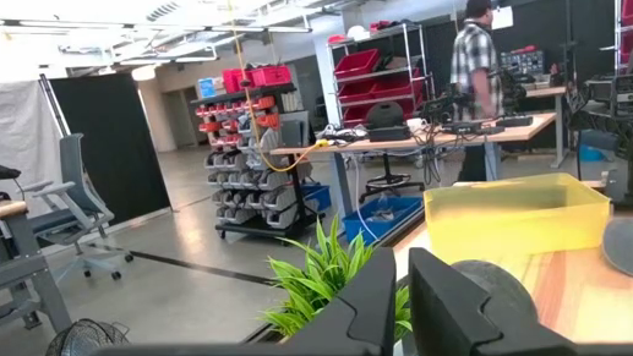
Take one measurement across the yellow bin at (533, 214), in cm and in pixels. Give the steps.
Real size ~ 26.1 cm
Edges: (429, 229), (609, 206)
Size in pixels = sqrt((609 - 429)**2 + (229 - 206)**2) = 181 px
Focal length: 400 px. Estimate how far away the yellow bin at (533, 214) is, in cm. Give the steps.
Distance = focal length * real size / size in pixels = 400 * 26.1 / 181 = 57.7 cm
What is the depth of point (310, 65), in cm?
580.0
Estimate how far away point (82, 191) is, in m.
3.458
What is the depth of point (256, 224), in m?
3.814
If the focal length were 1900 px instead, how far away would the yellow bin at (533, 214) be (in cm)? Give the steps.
Distance = focal length * real size / size in pixels = 1900 * 26.1 / 181 = 274.0 cm
